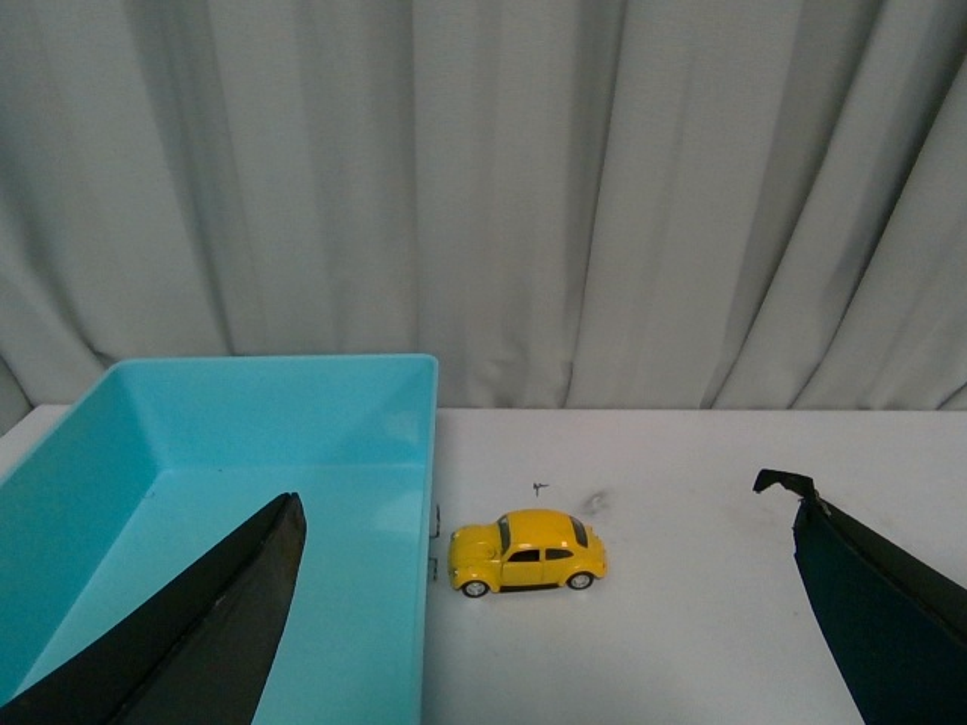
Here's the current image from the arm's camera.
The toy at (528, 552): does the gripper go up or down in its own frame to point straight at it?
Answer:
down
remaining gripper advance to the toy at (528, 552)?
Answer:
0.197 m
